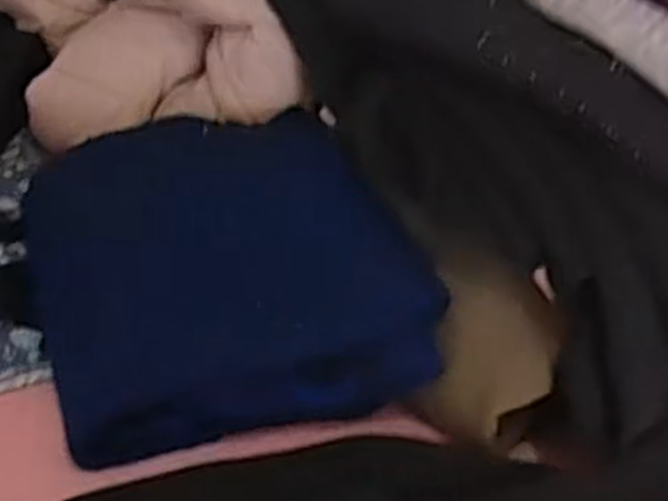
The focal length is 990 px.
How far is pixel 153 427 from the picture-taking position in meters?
0.42

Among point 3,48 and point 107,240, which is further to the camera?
point 3,48

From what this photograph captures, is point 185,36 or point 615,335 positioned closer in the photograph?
point 615,335

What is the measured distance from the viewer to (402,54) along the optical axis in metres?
0.47

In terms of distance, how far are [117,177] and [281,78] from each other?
0.11 meters

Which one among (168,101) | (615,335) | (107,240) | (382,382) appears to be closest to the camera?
(615,335)

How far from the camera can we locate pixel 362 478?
1.324ft

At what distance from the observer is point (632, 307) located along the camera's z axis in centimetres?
39.9

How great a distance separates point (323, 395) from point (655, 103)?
0.18m

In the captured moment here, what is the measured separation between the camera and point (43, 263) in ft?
1.62

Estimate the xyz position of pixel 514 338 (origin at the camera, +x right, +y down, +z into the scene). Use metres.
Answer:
(0.075, 0.037, 0.427)

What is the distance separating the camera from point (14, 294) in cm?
51.4

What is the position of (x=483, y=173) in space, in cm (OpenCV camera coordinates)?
(6.5, -3.4, 44.1)

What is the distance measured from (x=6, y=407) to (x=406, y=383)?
18.2 cm

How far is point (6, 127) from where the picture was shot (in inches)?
24.92

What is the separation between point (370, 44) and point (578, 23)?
0.11 m

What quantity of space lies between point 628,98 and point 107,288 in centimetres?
24.6

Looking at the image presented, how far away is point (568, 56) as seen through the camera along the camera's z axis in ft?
1.40

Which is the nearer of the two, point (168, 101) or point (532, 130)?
point (532, 130)

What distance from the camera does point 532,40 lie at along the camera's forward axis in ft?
1.43

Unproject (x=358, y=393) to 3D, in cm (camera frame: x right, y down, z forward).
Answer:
(1.0, 6.3, 44.1)

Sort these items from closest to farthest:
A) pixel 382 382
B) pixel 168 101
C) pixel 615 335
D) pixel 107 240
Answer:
pixel 615 335
pixel 382 382
pixel 107 240
pixel 168 101
